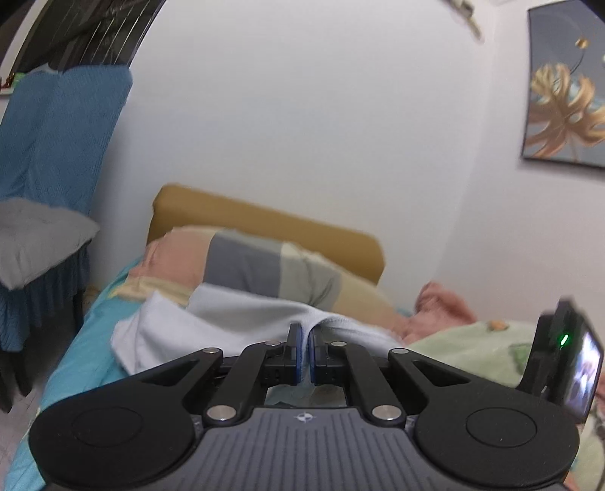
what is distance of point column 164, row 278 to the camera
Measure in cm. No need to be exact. Roughly 52 cm.
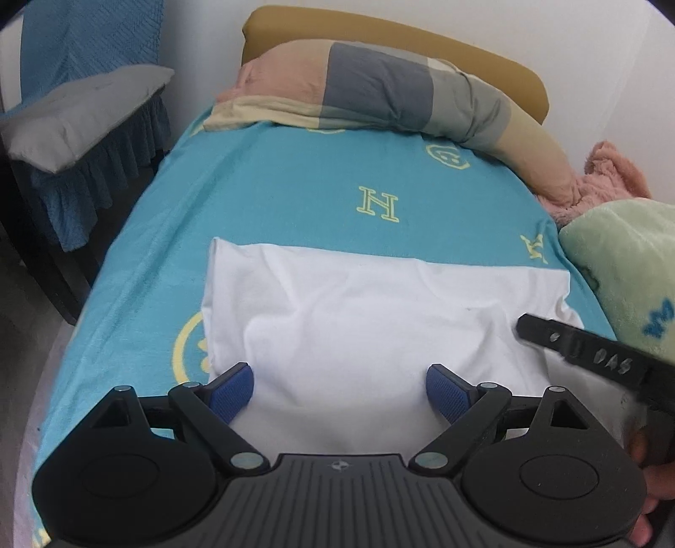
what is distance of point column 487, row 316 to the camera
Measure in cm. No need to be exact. Roughly 17 cm.
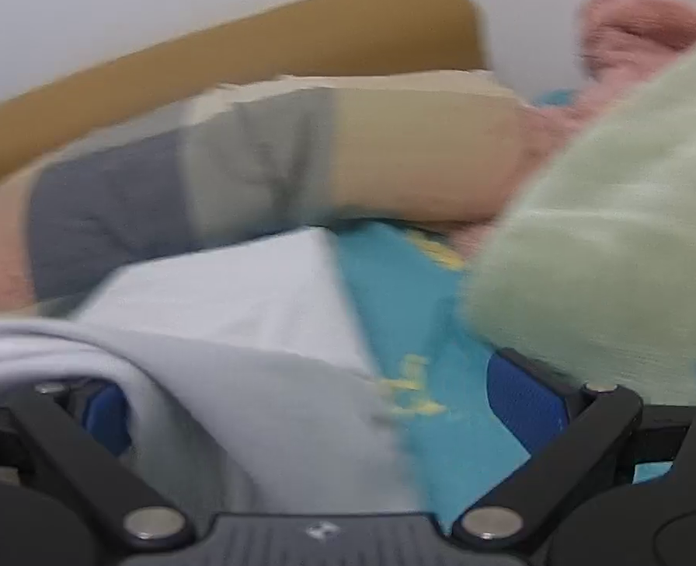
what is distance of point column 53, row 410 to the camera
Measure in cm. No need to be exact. Roughly 8 cm.
